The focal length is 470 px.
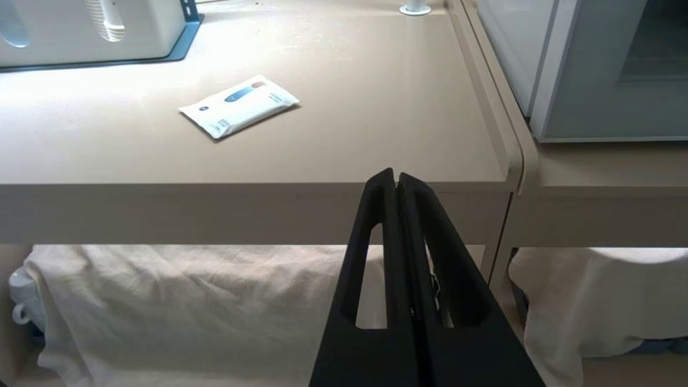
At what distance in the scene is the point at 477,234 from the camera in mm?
551

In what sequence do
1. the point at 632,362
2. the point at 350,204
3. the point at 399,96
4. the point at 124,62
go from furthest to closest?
the point at 632,362 > the point at 124,62 > the point at 399,96 > the point at 350,204

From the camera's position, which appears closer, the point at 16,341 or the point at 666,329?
the point at 666,329

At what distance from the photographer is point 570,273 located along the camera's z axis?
0.795m

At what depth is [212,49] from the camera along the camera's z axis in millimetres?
777

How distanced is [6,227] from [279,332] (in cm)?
45.0

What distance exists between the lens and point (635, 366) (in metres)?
0.848

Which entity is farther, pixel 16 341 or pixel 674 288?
pixel 16 341

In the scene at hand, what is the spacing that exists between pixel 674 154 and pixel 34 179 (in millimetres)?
713

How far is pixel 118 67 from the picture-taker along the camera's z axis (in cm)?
74.3

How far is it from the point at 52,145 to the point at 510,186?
0.541m

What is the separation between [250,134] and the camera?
576 millimetres

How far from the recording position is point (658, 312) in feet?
2.577

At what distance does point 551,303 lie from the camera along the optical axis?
84.2 cm

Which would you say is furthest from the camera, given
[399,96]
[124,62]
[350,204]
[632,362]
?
[632,362]

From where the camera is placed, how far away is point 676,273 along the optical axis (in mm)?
742

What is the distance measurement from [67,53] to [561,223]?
75.2cm

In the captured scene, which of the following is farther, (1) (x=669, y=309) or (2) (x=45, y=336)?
(2) (x=45, y=336)

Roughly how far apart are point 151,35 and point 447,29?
1.559 feet

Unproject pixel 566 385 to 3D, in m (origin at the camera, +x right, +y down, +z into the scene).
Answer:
(0.407, 0.351, 0.832)

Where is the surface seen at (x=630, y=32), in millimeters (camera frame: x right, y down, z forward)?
(270, -152, 437)

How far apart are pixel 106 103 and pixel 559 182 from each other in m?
0.589

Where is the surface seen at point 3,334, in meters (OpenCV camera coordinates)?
(-0.627, 0.261, 0.863)
